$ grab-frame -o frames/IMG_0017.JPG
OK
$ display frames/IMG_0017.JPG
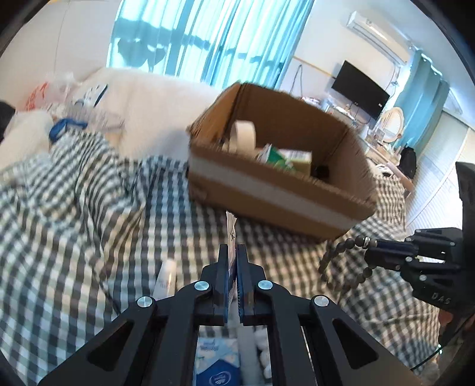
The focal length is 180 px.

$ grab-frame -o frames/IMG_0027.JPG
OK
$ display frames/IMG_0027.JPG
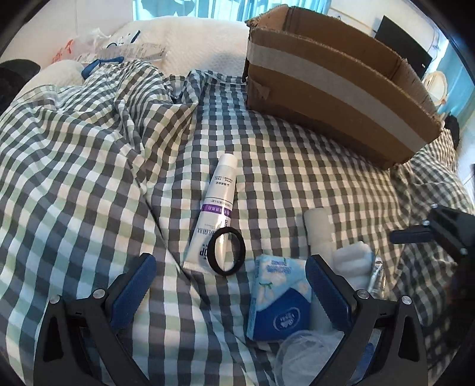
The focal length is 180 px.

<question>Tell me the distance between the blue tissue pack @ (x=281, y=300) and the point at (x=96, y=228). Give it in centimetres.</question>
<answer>About 13.8 centimeters.</answer>
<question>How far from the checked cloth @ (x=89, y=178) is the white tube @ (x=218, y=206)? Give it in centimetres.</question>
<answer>~10.6 centimeters</answer>
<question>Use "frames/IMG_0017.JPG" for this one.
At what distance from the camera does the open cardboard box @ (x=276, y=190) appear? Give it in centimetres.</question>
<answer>20.8 centimeters, roughly.</answer>
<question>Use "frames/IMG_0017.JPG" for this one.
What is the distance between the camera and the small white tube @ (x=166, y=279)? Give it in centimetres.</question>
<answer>The depth is 18.7 centimeters.</answer>
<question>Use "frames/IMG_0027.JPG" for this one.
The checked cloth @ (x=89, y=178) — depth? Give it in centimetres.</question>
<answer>About 10.0 centimeters.</answer>
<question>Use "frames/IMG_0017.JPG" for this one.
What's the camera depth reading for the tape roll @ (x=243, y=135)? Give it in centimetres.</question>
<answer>It's roughly 27.5 centimeters from the lens.</answer>
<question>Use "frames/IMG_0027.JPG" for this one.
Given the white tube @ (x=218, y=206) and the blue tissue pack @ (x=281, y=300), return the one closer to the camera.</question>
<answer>The nearer one is the blue tissue pack.</answer>
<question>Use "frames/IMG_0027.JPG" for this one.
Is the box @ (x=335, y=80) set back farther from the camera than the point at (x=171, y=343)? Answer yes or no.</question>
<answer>yes</answer>
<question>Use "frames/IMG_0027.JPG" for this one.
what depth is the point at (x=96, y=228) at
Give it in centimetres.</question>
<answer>Looks like 9.2 centimeters.</answer>
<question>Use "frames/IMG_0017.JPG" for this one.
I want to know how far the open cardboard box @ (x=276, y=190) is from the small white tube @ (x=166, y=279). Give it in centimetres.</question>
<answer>Around 16.3 centimeters, point to point.</answer>
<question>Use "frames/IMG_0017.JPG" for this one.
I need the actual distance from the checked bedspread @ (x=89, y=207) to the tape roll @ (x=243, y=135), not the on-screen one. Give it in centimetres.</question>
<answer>approx 25.8 centimeters</answer>
